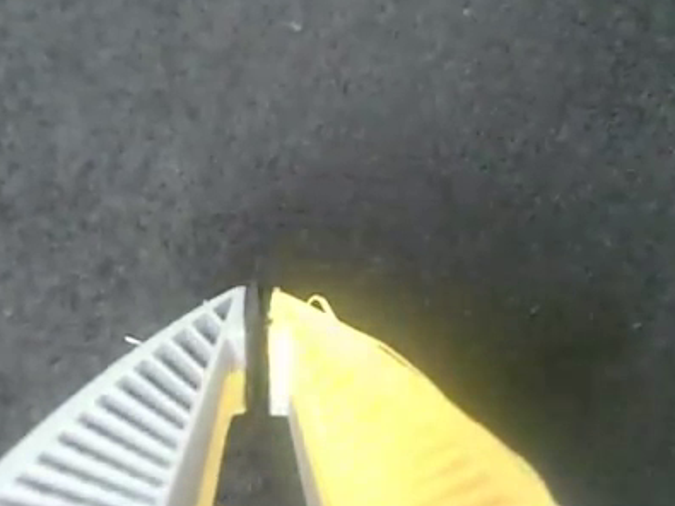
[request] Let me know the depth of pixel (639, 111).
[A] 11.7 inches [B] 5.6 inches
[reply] B
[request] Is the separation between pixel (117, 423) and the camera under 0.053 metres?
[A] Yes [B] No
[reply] B
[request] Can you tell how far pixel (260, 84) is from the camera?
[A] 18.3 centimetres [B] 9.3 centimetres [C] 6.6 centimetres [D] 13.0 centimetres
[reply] D
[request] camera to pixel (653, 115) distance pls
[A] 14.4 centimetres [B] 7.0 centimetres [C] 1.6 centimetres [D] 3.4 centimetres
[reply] A
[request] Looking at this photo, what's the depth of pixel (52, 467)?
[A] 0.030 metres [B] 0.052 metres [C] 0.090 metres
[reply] C
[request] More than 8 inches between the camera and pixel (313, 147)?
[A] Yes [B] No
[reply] B
